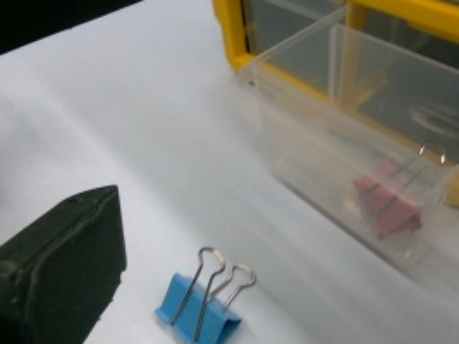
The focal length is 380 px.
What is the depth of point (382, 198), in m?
0.180
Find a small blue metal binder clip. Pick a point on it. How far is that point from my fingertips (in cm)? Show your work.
Where the fingertips would meet: pixel (293, 200), depth: about 11.2 cm
Small blue metal binder clip: pixel (205, 322), depth: about 19.3 cm
Forward = object depth - fingertip depth = 19.3 - 11.2 = 8.1 cm
Right of the fingertips: about -3.9 cm
Down from the fingertips: about 6.8 cm
Total distance = sqrt(forward^2 + right^2 + down^2) = sqrt(8.1^2 + (-3.9)^2 + 6.8^2) = 11.3 cm
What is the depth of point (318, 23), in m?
0.220
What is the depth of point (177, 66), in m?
0.399
